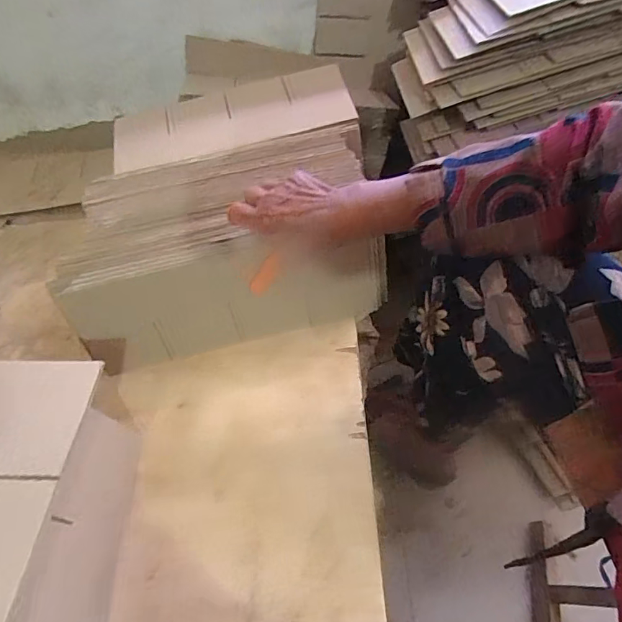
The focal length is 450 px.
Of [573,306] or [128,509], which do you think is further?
[128,509]

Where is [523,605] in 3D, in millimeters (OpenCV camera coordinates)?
(308, 426, 657)

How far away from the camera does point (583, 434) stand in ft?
1.293

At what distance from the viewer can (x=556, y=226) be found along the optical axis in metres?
0.368

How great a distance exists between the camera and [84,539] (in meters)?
0.437

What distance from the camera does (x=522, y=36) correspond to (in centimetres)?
53.7

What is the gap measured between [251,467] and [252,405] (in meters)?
0.073

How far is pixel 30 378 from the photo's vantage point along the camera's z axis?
414 mm

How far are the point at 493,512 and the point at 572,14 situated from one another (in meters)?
0.709

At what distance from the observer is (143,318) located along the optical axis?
0.536 metres

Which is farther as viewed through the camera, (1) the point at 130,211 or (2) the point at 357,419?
(1) the point at 130,211

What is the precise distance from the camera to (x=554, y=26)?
0.530 m

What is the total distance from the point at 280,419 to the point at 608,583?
0.486m

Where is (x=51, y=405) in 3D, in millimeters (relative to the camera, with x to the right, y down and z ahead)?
(-227, 83, 397)

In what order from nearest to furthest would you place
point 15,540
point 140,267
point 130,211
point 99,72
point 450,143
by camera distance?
point 15,540 < point 140,267 < point 130,211 < point 450,143 < point 99,72

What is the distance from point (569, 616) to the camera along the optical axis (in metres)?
0.641

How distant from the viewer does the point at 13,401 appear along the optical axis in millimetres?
401

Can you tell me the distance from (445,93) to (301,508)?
1.742ft

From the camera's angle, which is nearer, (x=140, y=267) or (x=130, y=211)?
(x=140, y=267)

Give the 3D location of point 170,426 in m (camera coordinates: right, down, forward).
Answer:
(-0.162, 0.133, 0.524)

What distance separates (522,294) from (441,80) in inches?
13.04

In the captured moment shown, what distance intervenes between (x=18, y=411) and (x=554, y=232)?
47.9 cm

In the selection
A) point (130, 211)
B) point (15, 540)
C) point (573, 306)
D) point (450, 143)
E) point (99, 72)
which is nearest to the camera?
point (15, 540)
